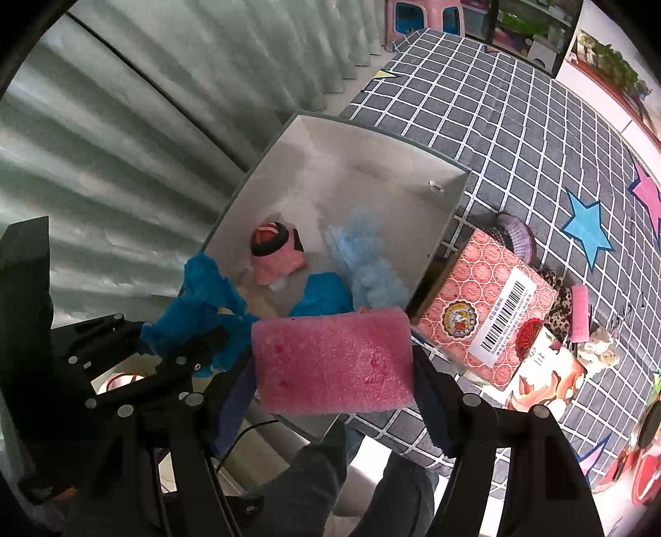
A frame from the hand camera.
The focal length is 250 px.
The picture puts pixel <500, 268> at a depth of 134 mm.
The vector from pixel <430, 244> to pixel <357, 185> has a length of 121 mm.
The z-distance from the camera to pixel <383, 321> is 105 mm.
Taking depth into account, pixel <250, 325> and pixel <401, 174> are 235 mm apart.
Pixel <250, 325> lies at roughly 169 mm from the camera.
Pixel <500, 268> and pixel <455, 261> sit about 31 mm from each other.
From where the picture was taken, pixel <357, 185> is about 315 mm away.
